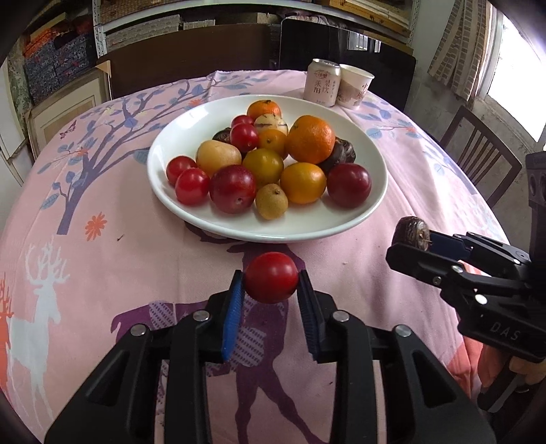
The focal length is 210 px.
(1) will need to grip the red tomato at (x=272, y=275), how wide is it
Solution: 3.0 centimetres
(2) Which is closest to the camera between the paper cup and the white plate?
Solution: The white plate
(3) What's the z-distance of the drink can from the camera?
Solution: 30.1 centimetres
(4) Please estimate how far the red tomato at (x=272, y=275) lies from the paper cup at (x=355, y=82).
Solution: 39.0 centimetres
